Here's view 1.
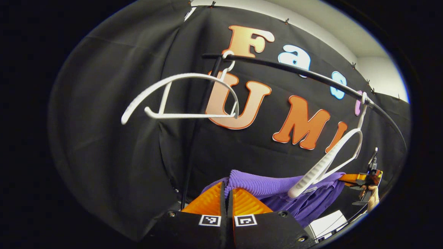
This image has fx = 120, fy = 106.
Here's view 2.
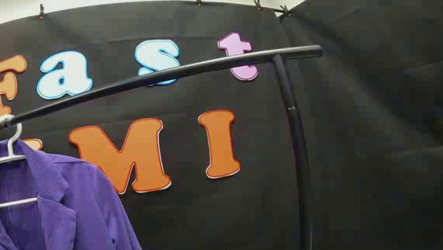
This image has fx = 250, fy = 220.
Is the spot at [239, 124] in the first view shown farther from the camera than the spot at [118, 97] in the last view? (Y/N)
N

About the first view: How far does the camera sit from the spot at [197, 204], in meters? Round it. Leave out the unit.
0.08

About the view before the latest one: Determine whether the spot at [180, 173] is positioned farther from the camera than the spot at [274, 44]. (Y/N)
Y

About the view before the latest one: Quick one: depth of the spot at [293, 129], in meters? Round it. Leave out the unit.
0.57

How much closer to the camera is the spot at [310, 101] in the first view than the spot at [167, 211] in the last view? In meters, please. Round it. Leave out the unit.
0.41

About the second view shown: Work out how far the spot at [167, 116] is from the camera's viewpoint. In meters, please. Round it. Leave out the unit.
1.01

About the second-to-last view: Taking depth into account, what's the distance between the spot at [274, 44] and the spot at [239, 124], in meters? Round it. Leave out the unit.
0.56

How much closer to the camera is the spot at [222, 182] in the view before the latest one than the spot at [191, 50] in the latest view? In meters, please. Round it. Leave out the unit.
1.01

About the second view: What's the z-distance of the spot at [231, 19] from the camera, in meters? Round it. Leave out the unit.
1.26

